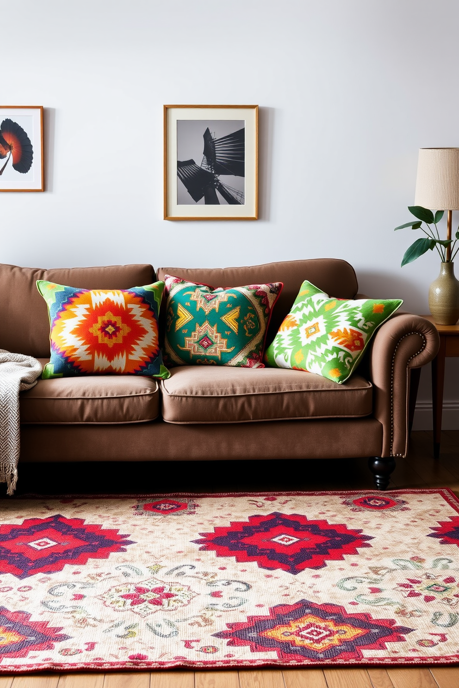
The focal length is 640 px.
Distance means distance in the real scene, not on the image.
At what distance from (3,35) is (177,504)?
2.47m

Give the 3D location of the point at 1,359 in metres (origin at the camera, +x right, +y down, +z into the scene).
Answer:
(-0.95, 0.06, 2.67)

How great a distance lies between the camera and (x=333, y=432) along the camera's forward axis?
2.50 meters

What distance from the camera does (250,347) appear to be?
9.34ft

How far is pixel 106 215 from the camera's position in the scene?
11.0 ft

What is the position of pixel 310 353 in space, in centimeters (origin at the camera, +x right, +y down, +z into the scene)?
(33, 4, 263)

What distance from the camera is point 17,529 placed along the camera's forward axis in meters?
2.19

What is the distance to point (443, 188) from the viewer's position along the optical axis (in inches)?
122

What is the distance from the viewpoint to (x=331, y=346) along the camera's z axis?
254cm

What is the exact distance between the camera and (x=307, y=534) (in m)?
2.16

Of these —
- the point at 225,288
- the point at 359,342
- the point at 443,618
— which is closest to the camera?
the point at 443,618

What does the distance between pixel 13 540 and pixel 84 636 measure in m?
0.64

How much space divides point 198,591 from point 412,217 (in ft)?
7.80

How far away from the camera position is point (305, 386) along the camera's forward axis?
247 cm

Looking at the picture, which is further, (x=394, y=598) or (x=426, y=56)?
(x=426, y=56)

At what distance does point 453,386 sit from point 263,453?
62.3 inches

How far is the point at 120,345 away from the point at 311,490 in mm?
981

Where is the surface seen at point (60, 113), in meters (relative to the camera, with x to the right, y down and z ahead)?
(-0.86, -1.18, 3.27)

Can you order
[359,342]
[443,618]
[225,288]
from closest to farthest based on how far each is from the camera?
[443,618] < [359,342] < [225,288]

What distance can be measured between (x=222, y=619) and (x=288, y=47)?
2.78 m

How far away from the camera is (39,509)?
2.37 m

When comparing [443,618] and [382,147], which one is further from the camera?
[382,147]

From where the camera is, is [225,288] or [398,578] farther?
[225,288]
